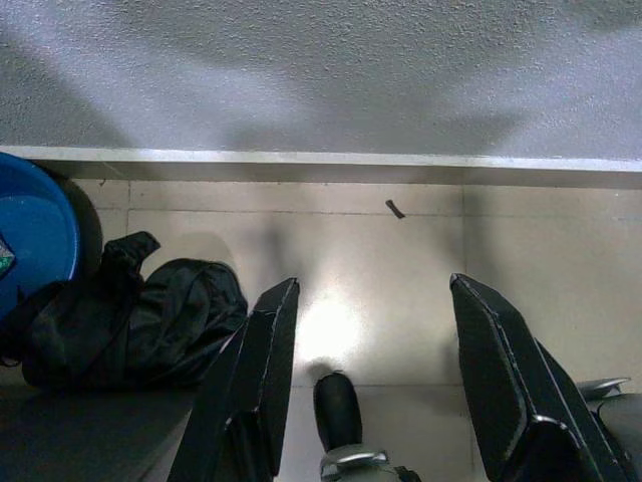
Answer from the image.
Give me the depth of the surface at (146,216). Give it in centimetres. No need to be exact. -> 69 cm
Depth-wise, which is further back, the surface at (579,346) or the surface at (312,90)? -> the surface at (579,346)
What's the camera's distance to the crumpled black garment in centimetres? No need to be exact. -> 60 cm
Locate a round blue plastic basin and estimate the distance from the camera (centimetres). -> (31,252), 66 cm
